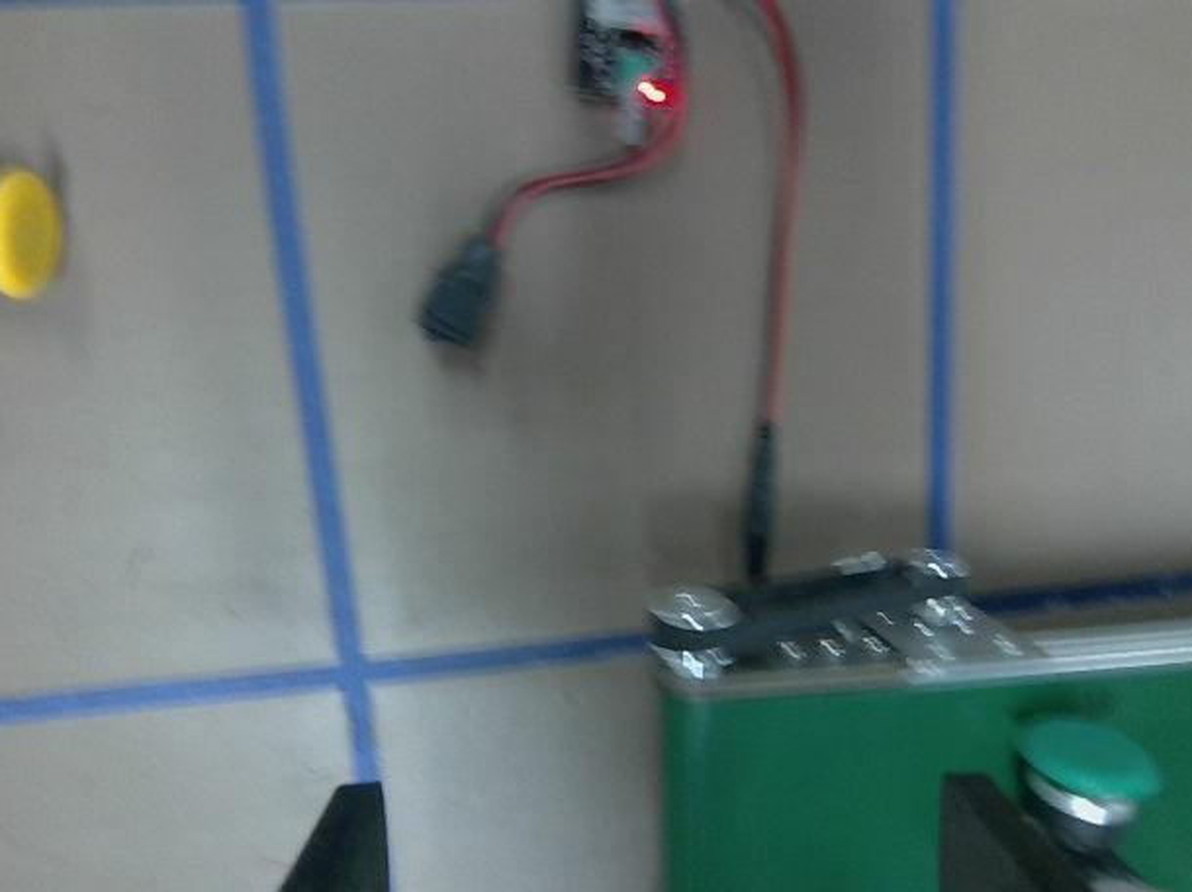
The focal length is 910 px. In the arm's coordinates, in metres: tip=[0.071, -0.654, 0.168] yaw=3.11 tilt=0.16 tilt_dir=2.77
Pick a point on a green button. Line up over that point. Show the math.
Green button: pixel (1085, 758)
Spot straight below the gripper: (550, 554)
Offset right in the image ≈ 0.168 m
Offset up in the image ≈ -0.063 m
Image right, in the arm's axes = (cos(yaw), sin(yaw)) = (cos(3.11), sin(3.11)) = (-1.000, 0.032)
Image up, in the arm's axes = (-sin(yaw), cos(yaw)) = (-0.032, -1.000)
Move = offset right × image right + offset up × image up = 0.168 × (-1.000, 0.032) + (-0.063) × (-0.032, -1.000) = (-0.166, 0.068) m
Goal = tip + move = (0.071, -0.654) + (-0.166, 0.068) = (-0.095, -0.586) m
Length of the move = √((-0.166)² + 0.068²) = 0.179 m
Already lined up (within 0.02 m)? 0.179 ≥ 0.02, so no
